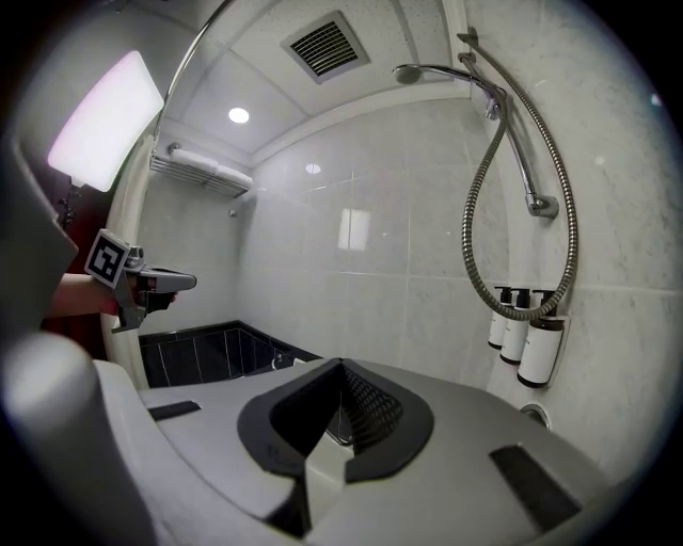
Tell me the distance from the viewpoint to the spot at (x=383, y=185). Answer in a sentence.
It's 56.5 cm away.
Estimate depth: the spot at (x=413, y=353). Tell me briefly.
Approximately 51.3 cm.
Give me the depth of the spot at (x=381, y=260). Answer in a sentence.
The depth is 57.3 cm.
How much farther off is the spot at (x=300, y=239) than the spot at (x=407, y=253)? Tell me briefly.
23.3 cm, approximately.
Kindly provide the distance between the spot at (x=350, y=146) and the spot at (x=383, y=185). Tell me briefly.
Around 29.0 cm, point to point.
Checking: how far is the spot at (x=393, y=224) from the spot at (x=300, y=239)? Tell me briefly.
roughly 44.4 cm
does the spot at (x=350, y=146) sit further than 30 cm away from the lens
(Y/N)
Y
